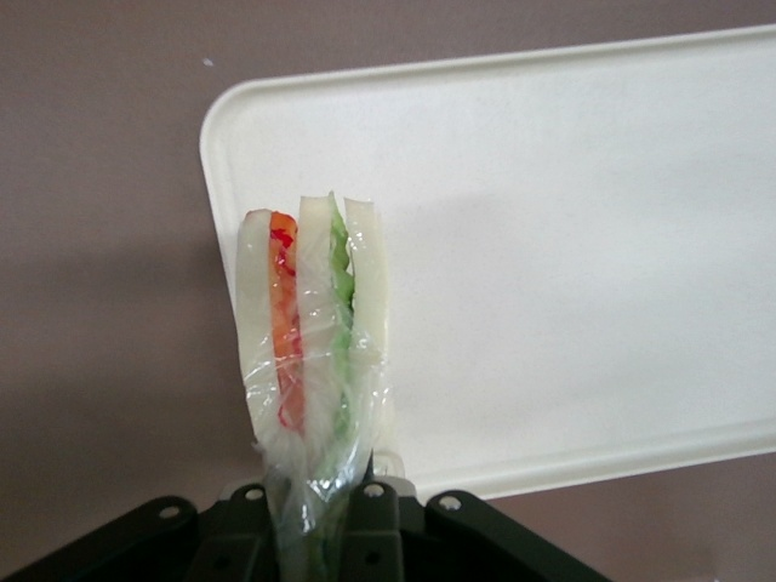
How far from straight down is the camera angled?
15 deg
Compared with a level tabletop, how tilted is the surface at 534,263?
1 deg
